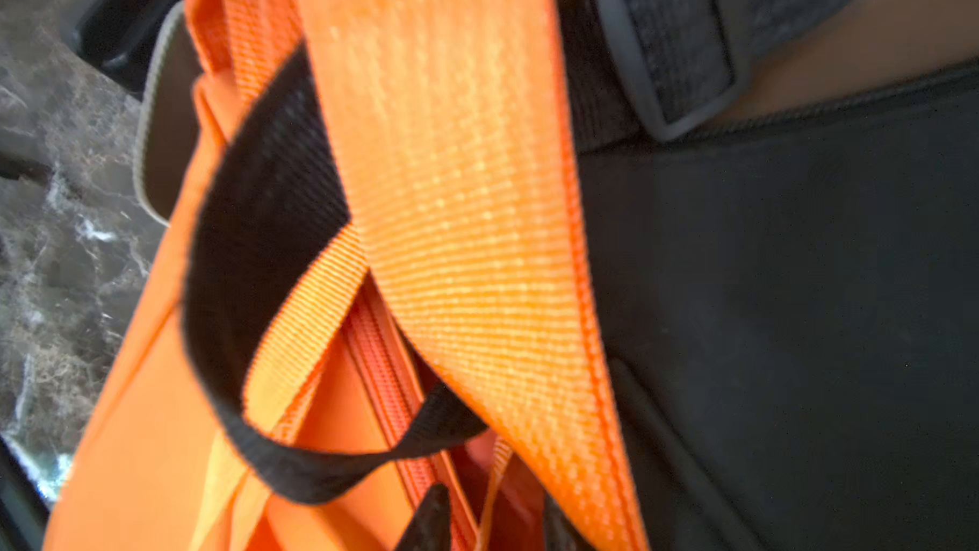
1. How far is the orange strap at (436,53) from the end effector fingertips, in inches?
3.7
